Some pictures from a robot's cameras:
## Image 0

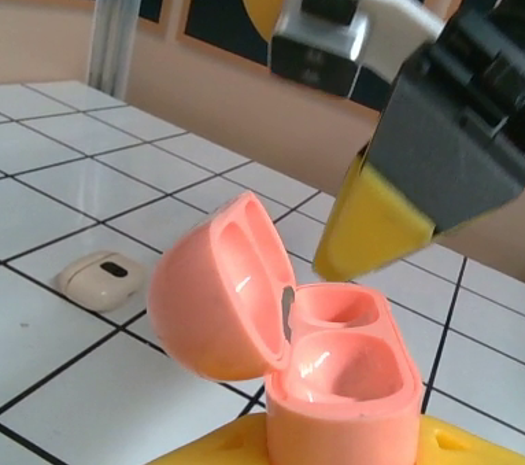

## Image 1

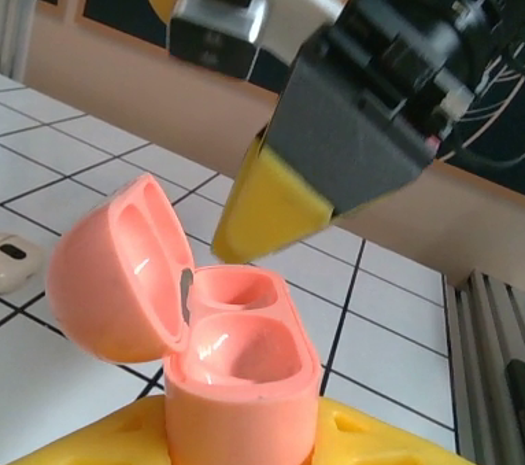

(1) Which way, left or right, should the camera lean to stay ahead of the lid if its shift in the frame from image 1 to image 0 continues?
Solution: Right
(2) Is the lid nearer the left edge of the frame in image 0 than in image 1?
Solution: No
